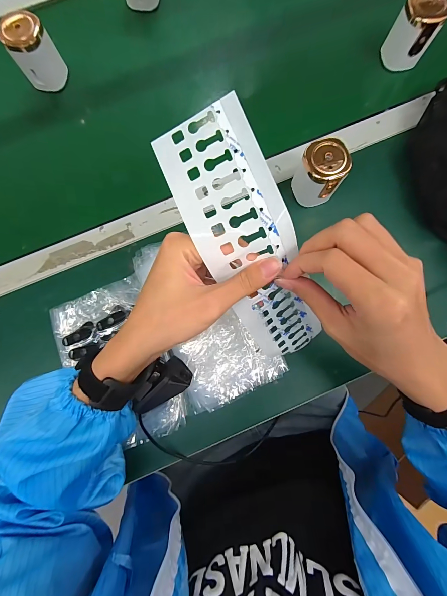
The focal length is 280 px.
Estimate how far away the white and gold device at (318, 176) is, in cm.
37.3
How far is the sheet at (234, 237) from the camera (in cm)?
25.7
